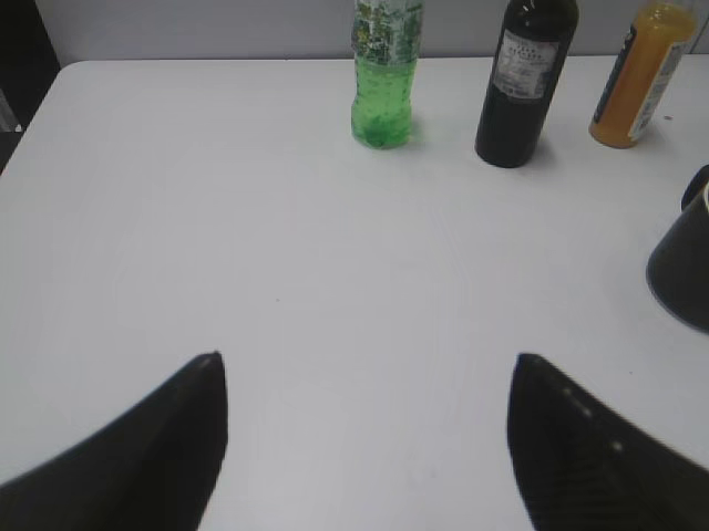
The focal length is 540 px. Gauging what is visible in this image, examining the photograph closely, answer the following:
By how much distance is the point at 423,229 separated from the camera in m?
0.446

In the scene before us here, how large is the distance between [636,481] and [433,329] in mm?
306

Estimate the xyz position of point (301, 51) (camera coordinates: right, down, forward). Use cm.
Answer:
(-6.6, -23.6, 64.8)

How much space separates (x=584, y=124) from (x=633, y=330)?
26.4 centimetres

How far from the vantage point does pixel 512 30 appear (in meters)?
0.427

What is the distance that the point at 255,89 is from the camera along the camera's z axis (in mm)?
594

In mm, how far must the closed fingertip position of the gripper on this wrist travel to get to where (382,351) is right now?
245

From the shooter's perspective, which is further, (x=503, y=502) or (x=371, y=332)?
(x=371, y=332)

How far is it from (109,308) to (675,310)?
397mm

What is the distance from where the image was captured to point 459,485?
0.994 feet

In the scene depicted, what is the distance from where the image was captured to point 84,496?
67 mm

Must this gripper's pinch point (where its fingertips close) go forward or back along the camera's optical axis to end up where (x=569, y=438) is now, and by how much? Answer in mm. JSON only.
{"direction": "back", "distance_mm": 30}

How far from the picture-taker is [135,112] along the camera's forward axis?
55.4cm

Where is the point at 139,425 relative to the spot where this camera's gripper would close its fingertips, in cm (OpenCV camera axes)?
(-3.7, -0.5, -3.3)

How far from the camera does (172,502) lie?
0.090 metres

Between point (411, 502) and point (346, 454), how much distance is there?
44 millimetres

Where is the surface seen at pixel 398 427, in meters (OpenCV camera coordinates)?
(0.024, 0.106, 0.325)

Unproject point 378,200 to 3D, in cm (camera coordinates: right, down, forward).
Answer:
(1.8, -4.3, 47.1)

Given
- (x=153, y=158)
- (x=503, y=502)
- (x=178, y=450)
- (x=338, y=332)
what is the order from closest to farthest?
1. (x=178, y=450)
2. (x=503, y=502)
3. (x=338, y=332)
4. (x=153, y=158)

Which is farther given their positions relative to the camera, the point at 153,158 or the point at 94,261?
the point at 153,158

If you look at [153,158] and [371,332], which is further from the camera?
[153,158]

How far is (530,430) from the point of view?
107mm

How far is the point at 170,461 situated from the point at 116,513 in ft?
0.061

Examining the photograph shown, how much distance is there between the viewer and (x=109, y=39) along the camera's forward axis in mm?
620

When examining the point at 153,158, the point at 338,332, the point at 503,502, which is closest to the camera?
the point at 503,502

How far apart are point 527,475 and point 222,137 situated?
1.563 feet

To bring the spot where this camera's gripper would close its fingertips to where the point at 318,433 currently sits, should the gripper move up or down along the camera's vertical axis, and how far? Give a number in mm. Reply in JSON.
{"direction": "down", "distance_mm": 76}
